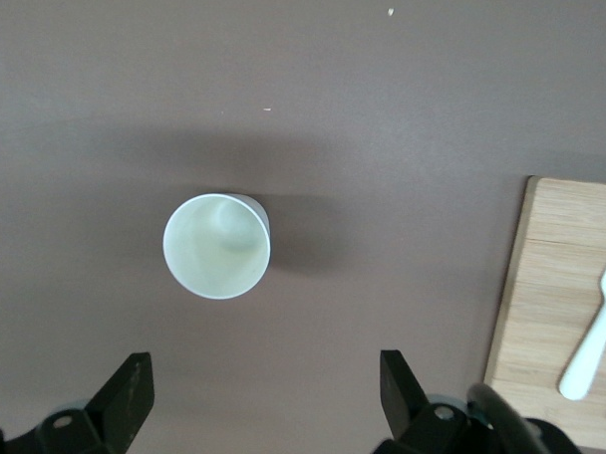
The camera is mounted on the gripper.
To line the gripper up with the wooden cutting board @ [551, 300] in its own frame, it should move 9.3 inches right and 1.2 inches down.
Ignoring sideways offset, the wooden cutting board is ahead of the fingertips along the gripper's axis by 6.3 inches.
